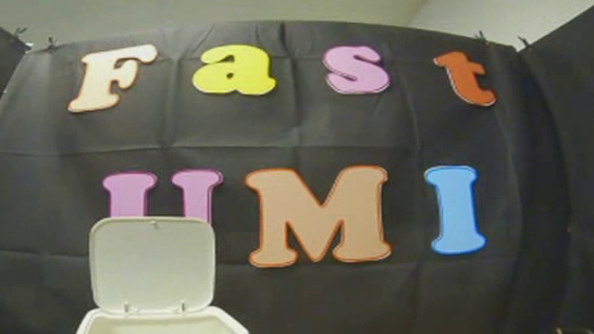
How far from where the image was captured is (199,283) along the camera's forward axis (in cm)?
48.1

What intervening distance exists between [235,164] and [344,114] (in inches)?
12.81

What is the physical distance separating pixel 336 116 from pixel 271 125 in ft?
0.574

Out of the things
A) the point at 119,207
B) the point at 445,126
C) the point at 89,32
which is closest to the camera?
the point at 119,207

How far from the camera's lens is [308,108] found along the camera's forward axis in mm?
900

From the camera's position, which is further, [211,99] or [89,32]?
[89,32]

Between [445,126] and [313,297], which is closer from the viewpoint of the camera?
[313,297]

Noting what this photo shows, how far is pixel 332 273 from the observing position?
2.550 feet

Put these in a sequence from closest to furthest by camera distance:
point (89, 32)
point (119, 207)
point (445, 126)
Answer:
point (119, 207), point (445, 126), point (89, 32)

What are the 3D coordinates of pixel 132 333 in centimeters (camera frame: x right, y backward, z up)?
(-23.7, -41.2, -28.4)

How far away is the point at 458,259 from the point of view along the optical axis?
76.9 cm

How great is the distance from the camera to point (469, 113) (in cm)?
88.4

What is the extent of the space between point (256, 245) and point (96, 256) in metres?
0.411

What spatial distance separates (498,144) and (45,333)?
134.6cm

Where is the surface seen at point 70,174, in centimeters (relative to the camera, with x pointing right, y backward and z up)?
(-59.4, -76.4, -0.8)

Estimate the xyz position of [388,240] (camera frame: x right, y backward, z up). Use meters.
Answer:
(0.233, -0.808, -0.196)

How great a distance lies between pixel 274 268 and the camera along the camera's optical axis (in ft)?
2.519

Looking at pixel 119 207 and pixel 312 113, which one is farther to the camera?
pixel 312 113

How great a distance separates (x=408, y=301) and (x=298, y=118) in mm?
594

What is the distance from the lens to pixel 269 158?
33.15 inches

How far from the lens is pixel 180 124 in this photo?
2.790 ft

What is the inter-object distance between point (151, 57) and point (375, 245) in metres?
0.856

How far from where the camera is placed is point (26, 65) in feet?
2.773
